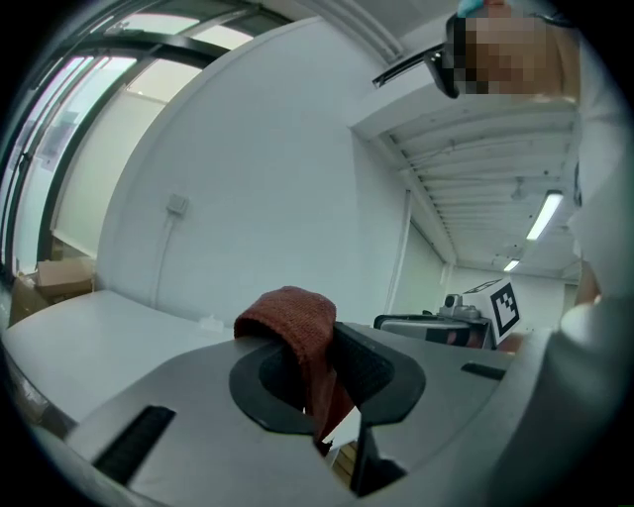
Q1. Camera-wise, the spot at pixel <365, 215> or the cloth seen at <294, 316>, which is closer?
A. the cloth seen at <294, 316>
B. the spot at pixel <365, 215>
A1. A. the cloth seen at <294, 316>

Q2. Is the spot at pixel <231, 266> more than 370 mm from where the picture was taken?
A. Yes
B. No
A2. A. Yes

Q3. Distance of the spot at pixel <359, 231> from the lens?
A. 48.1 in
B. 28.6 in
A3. A. 48.1 in

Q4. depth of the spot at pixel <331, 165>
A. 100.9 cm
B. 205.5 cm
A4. A. 100.9 cm

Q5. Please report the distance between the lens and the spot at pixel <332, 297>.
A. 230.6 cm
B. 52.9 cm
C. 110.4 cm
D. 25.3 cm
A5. C. 110.4 cm

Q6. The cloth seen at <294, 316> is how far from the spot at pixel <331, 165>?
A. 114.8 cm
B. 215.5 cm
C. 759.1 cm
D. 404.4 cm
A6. A. 114.8 cm

